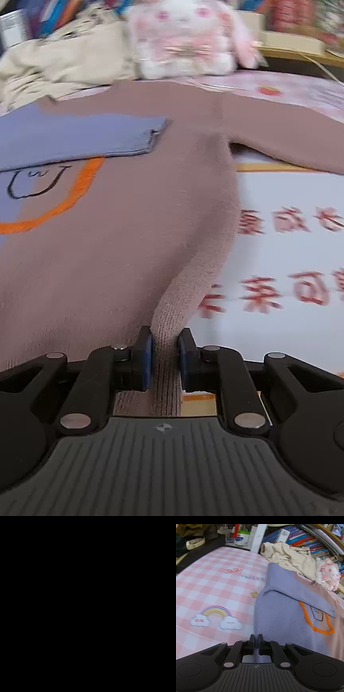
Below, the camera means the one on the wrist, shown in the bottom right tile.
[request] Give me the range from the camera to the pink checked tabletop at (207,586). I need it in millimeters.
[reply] 218 mm
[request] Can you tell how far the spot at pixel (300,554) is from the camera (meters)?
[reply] 0.441 m
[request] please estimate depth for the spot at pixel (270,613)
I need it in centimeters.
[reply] 19.3 cm
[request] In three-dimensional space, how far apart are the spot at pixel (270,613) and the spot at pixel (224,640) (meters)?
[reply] 0.101 m
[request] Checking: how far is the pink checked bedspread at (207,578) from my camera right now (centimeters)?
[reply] 23.7 cm
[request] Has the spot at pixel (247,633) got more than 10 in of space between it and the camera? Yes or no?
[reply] no
